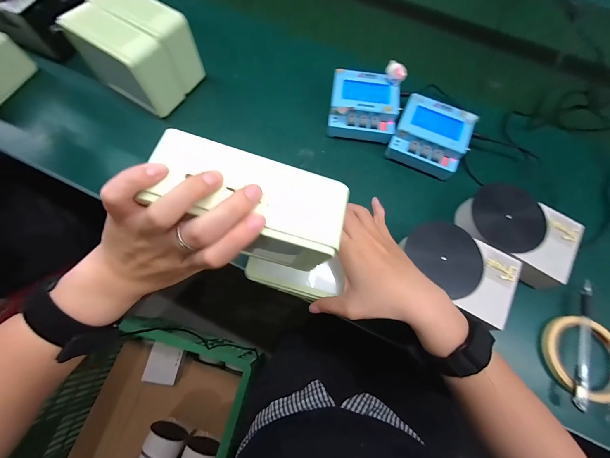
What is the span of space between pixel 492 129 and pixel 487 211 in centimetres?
20.9

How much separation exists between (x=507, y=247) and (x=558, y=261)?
6.4 cm

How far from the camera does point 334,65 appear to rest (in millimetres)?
489

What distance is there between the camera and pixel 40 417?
617mm

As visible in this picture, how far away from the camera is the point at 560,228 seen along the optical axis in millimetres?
343

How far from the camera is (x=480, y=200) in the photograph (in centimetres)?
34.4

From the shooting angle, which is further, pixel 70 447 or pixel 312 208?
pixel 70 447

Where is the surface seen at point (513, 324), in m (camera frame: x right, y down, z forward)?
(0.287, 0.131, 0.359)

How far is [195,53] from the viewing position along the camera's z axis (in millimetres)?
417

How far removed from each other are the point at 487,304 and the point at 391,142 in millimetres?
254

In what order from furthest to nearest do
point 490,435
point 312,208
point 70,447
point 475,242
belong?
1. point 70,447
2. point 475,242
3. point 490,435
4. point 312,208

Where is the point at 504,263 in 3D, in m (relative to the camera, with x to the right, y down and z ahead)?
(0.247, 0.043, 0.324)

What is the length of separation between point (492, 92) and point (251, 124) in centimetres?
43.2

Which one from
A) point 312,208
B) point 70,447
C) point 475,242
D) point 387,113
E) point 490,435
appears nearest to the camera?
point 312,208

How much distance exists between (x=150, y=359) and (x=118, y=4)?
0.847 metres

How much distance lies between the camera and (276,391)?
92.7cm

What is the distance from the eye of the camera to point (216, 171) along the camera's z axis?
6.64 inches

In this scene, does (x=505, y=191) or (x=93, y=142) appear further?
(x=93, y=142)

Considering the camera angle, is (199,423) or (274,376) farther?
(274,376)

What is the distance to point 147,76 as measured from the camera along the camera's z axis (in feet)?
1.204

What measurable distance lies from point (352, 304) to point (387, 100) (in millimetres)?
318

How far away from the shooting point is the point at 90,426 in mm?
756

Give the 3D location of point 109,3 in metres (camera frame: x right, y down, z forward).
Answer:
(-0.275, -0.316, 0.367)
